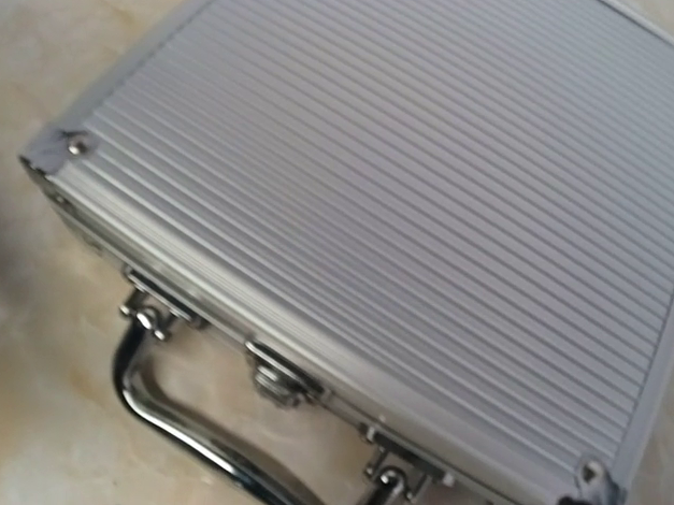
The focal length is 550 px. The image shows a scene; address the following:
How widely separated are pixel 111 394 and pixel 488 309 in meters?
0.134

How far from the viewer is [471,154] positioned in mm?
169

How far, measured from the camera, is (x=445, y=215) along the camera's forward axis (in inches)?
6.29

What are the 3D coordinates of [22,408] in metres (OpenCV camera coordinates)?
(-0.115, 0.057, 0.179)

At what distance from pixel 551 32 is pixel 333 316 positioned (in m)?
0.142

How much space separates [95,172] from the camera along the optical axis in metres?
0.152

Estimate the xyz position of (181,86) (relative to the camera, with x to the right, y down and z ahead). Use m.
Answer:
(-0.049, -0.053, 0.166)

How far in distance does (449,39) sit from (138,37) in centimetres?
15.2

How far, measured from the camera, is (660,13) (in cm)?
31.2

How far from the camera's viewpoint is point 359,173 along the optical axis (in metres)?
0.162

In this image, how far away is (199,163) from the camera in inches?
6.17

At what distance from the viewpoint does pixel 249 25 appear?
0.179m

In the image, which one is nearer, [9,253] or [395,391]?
[395,391]

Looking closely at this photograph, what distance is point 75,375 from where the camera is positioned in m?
0.187

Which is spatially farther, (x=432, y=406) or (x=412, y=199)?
(x=412, y=199)

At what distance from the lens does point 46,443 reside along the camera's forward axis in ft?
0.578

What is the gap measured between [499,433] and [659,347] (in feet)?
0.200

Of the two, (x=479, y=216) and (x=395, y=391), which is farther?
(x=479, y=216)

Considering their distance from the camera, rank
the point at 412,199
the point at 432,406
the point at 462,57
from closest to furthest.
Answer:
1. the point at 432,406
2. the point at 412,199
3. the point at 462,57

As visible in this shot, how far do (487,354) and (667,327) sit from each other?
0.063 m

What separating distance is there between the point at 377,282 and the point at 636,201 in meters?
0.096

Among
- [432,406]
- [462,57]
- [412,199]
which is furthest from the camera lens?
[462,57]

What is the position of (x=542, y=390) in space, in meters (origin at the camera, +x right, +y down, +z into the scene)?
(0.057, 0.038, 0.143)
